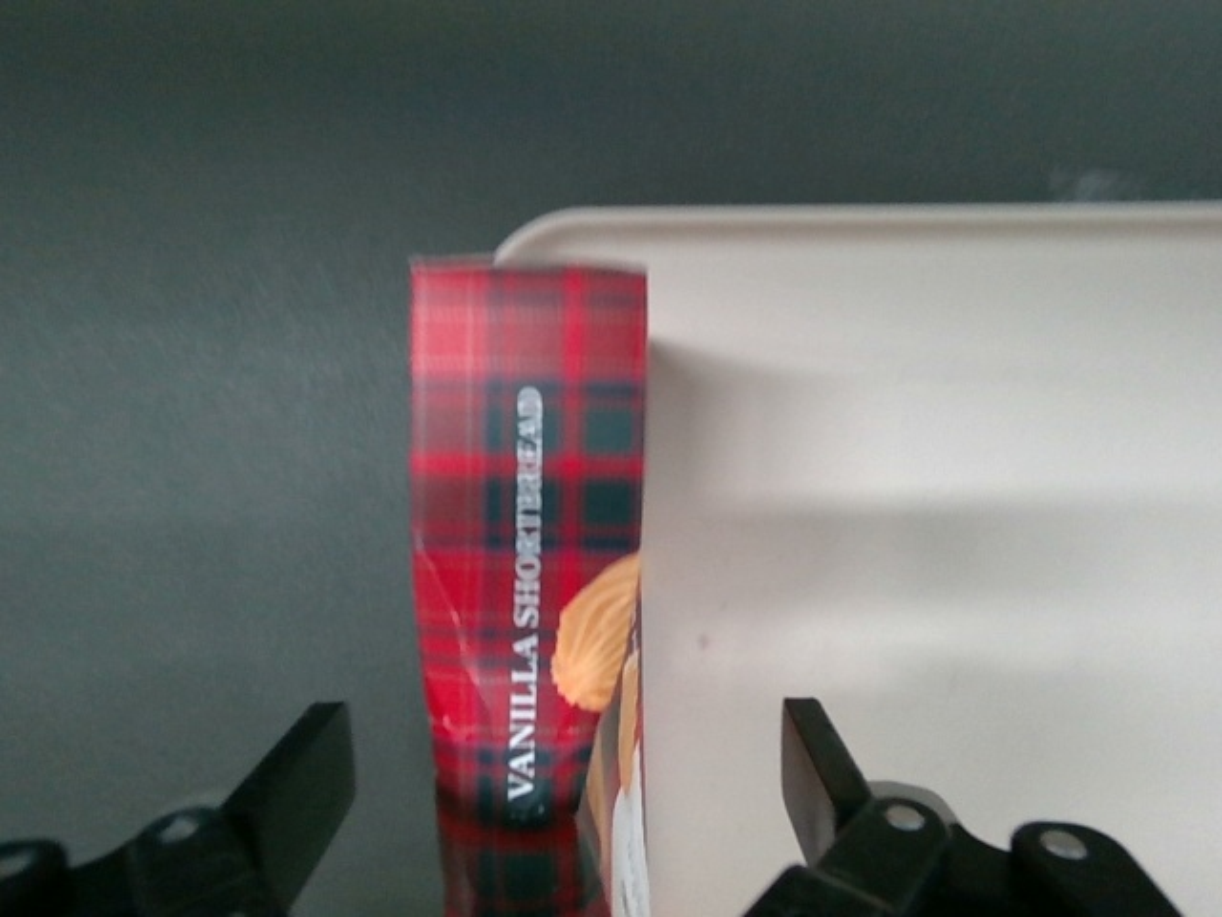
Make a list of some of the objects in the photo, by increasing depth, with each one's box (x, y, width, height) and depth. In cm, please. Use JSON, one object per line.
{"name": "red plaid shortbread box", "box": [409, 260, 236, 565], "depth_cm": 12.2}
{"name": "white plastic tray", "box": [498, 206, 724, 711], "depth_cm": 23.8}

